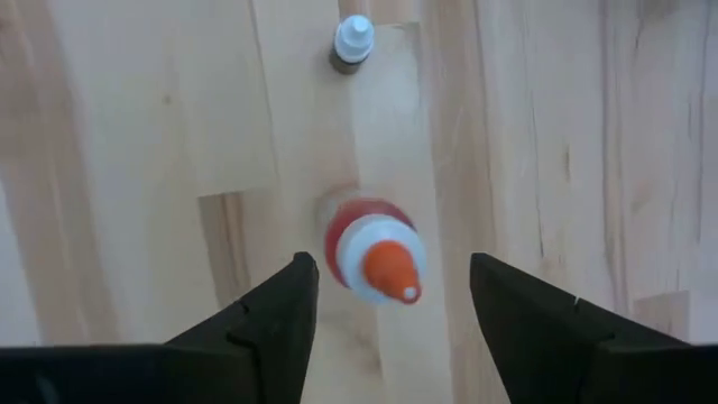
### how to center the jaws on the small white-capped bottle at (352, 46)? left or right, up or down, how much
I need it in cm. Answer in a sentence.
In its own frame, the gripper should go toward the small white-capped bottle at (352, 46) by 1.4 cm left and 6.5 cm up.

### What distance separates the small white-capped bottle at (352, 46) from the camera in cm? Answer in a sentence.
From where the picture was taken, the small white-capped bottle at (352, 46) is about 16.1 cm away.

